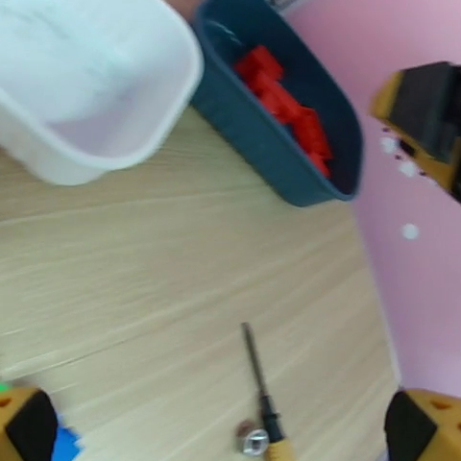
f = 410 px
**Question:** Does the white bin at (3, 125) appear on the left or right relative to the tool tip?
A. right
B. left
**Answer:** B

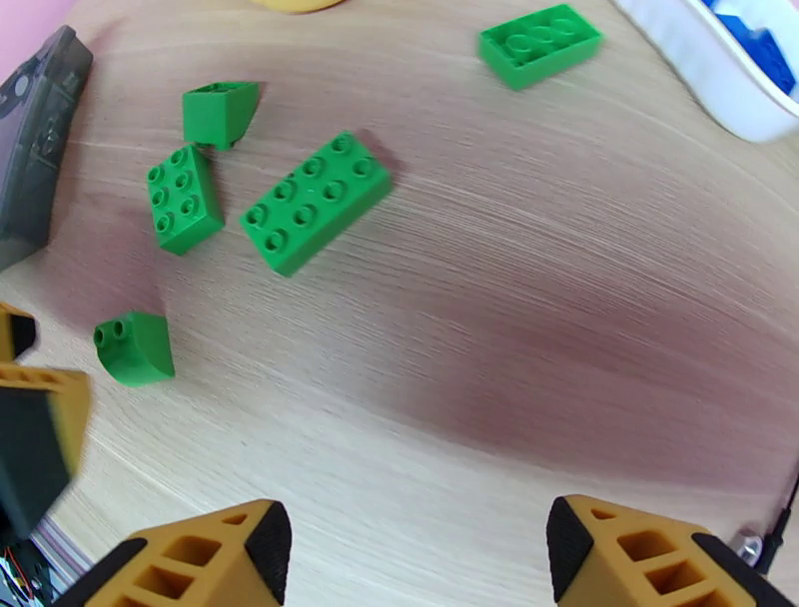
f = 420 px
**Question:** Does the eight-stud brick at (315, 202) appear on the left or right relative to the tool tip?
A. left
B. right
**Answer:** A

